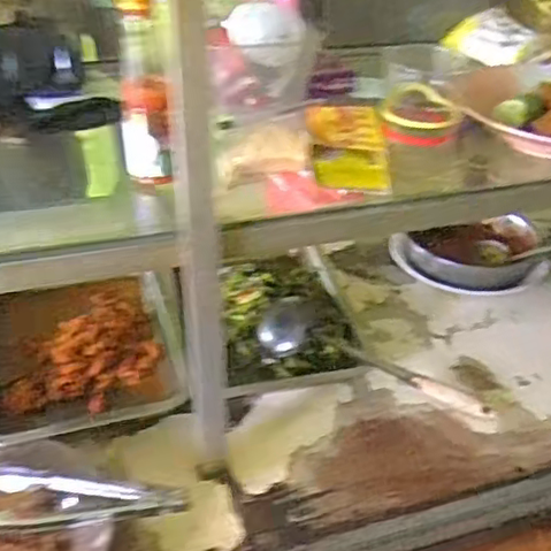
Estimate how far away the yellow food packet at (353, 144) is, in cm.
58.4
